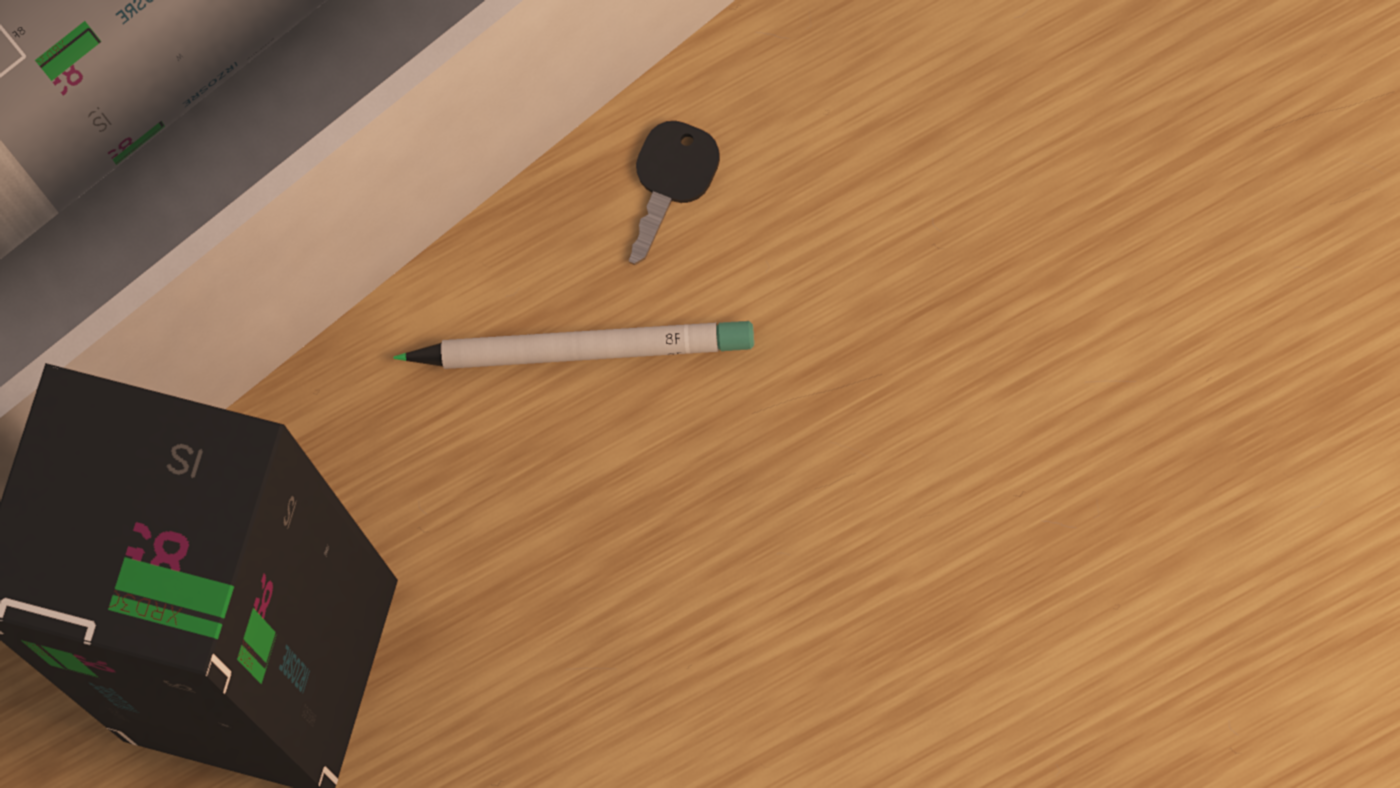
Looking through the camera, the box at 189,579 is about 116 centimetres away.
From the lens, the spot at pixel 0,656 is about 136 centimetres away.
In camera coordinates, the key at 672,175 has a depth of 138 centimetres.
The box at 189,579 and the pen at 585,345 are 23 centimetres apart.
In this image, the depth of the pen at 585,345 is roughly 136 centimetres.
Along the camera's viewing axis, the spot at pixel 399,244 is 136 centimetres out.
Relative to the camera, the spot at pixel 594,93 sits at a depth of 137 centimetres.
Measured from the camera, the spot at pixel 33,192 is 134 centimetres away.
